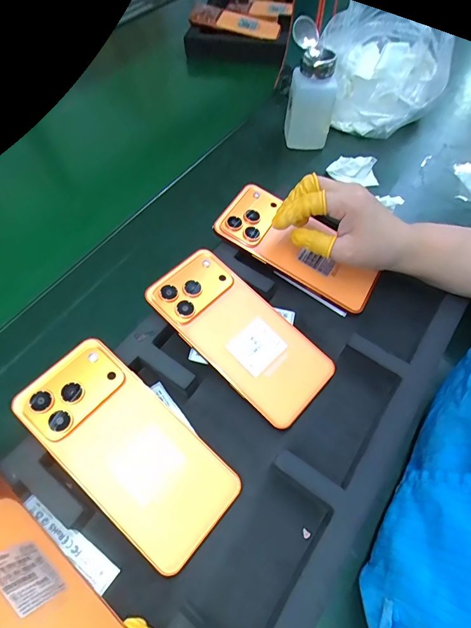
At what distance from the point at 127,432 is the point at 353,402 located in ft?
0.590

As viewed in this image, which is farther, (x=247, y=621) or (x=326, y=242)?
(x=326, y=242)

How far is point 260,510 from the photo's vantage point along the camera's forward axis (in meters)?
0.262

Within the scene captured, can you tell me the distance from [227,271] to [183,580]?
9.25 inches

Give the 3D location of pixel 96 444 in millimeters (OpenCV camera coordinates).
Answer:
(-99, 93, 257)

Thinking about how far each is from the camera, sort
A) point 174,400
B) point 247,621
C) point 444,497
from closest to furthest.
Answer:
point 444,497, point 247,621, point 174,400

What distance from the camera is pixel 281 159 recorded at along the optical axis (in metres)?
0.474

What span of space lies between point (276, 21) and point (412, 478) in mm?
748

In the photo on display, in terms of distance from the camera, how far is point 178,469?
26.0 cm

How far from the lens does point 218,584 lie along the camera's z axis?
0.242 m

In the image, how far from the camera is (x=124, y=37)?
82.5 centimetres

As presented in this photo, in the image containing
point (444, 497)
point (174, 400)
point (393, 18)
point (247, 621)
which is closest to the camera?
point (444, 497)

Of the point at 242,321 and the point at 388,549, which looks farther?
the point at 242,321

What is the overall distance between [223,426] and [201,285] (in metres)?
0.121

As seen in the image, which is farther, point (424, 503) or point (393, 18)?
point (393, 18)

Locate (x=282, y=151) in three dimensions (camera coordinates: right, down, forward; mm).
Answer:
(62, -215, 481)

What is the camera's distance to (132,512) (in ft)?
0.801

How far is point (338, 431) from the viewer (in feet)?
0.956

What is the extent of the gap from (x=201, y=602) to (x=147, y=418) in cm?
12.3

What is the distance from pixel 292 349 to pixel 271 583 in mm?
166

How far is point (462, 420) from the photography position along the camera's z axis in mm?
227

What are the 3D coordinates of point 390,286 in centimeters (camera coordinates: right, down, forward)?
(14.4, -2.6, 33.7)

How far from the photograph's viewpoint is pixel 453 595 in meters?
0.175
